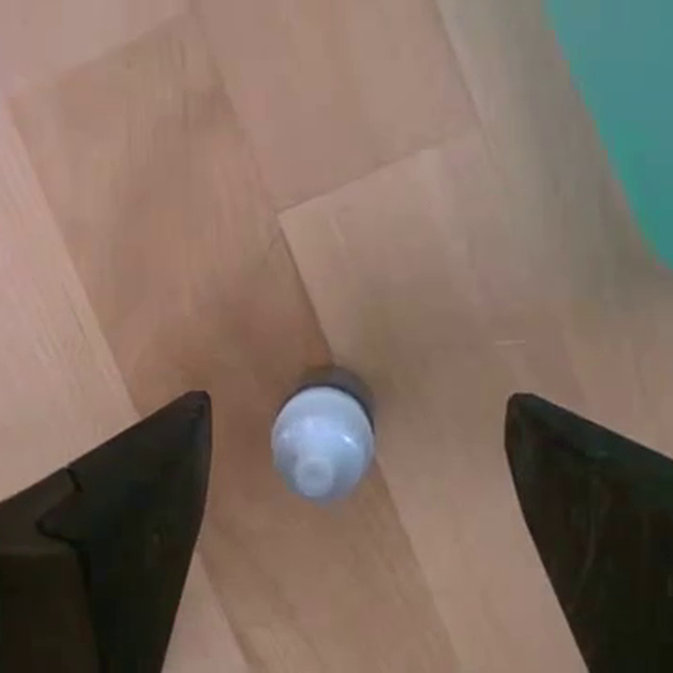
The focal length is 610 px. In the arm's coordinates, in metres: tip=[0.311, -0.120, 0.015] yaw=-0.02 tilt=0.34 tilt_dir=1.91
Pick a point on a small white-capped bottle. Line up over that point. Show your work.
Small white-capped bottle: at (324, 438)
Going straight down, the gripper lands at: (357, 438)
Error right in the image ≈ -0.005 m
Error up in the image ≈ 0.002 m
Image right, in the arm's axes = (cos(yaw), sin(yaw)) = (cos(-0.02), sin(-0.02)) = (1.000, -0.020)
Image up, in the arm's axes = (-sin(yaw), cos(yaw)) = (0.020, 1.000)
Move = error right * image right + error up * image up = -0.005 * (1.000, -0.020) + 0.002 * (0.020, 1.000) = (-0.005, 0.002) m
Goal = tip + move = (0.311, -0.120) + (-0.005, 0.002) = (0.306, -0.118) m
Length of the move = sqrt((-0.005)^2 + 0.002^2) = 0.005 m
Already lined up (within 0.02 m)? 0.005 < 0.02, so yes
